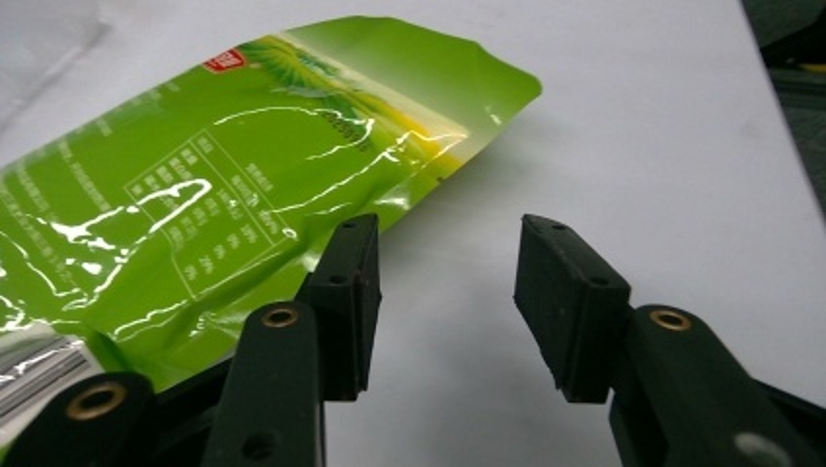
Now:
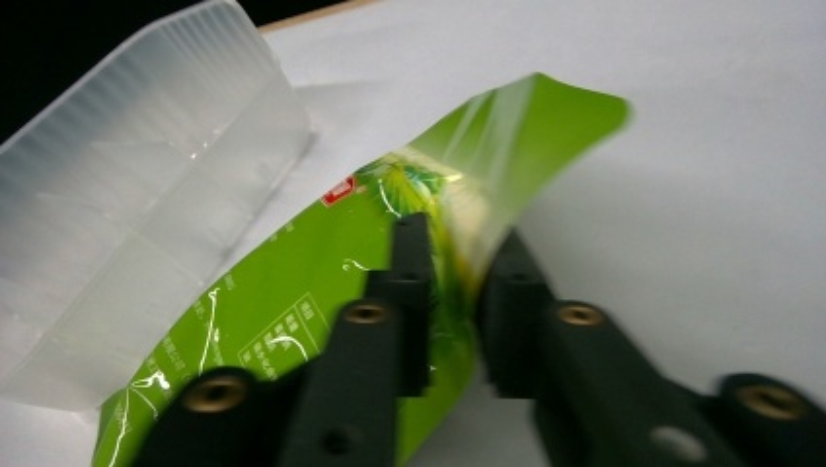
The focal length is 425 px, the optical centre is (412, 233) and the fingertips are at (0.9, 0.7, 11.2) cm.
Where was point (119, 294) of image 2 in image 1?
out of view
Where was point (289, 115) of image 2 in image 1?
[75, 4]
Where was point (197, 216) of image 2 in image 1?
out of view
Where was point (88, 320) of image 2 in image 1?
out of view
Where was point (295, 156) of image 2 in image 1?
[80, 45]
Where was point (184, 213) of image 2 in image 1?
out of view
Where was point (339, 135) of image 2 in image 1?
[137, 29]
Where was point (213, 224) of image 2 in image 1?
out of view
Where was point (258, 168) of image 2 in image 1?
[35, 49]
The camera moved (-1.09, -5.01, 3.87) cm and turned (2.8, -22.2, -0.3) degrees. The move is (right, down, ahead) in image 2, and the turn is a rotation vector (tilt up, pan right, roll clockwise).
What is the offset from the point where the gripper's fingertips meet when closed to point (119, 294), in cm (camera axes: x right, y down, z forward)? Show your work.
In image 1: out of view, so can't triangulate
Depth by eye: about 20.0 cm
Right of the camera = (x - centre x) * depth / focal length = (119 - 412) * 20.0 / 425 = -13.8 cm
Down from the camera = (y - centre y) * depth / focal length = (294 - 233) * 20.0 / 425 = 2.9 cm
Offset = (right, down, depth) - fingertips = (-13.8, 2.9, 20.0) - (0.9, 0.7, 11.2) = (-14.7, 2.2, 8.8) cm
Would closing now pinch that exact spot? no
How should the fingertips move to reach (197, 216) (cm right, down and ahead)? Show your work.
In image 1: out of view, so can't triangulate
Depth by eye: about 22.6 cm
Right of the camera = (x - centre x) * depth / focal length = (197 - 412) * 22.6 / 425 = -11.4 cm
Down from the camera = (y - centre y) * depth / focal length = (216 - 233) * 22.6 / 425 = -0.9 cm
Offset = (right, down, depth) - fingertips = (-11.4, -0.9, 22.6) - (0.9, 0.7, 11.2) = (-12.3, -1.6, 11.4) cm
Would closing now pinch that exact spot? no
